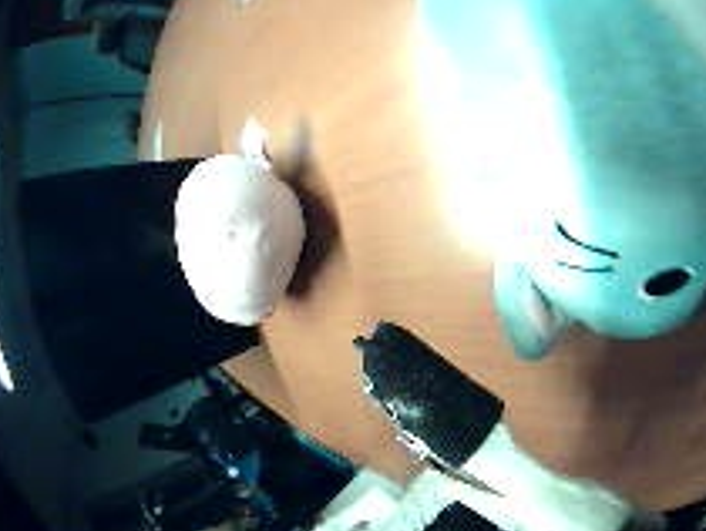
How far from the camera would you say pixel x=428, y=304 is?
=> Pixel x=428, y=304 has a depth from the camera of 6.0 inches.
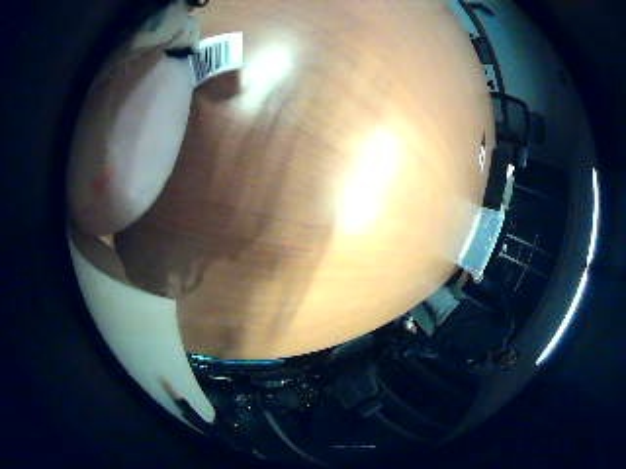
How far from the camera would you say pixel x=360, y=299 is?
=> Pixel x=360, y=299 has a depth from the camera of 8.0 inches.
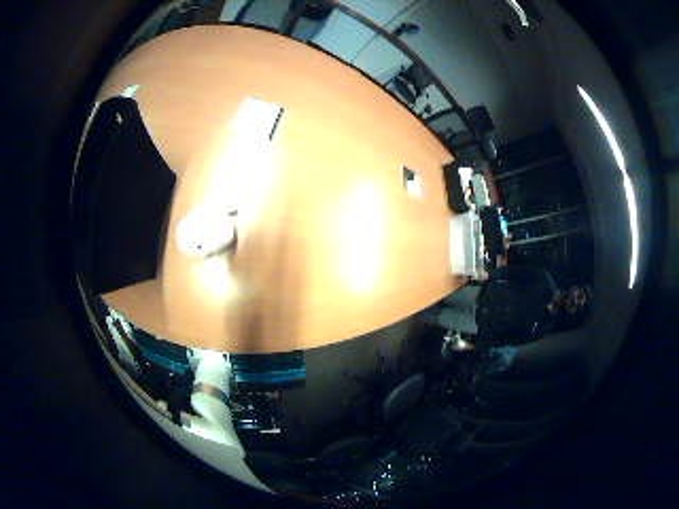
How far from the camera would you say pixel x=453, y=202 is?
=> Pixel x=453, y=202 has a depth from the camera of 43.3 inches.
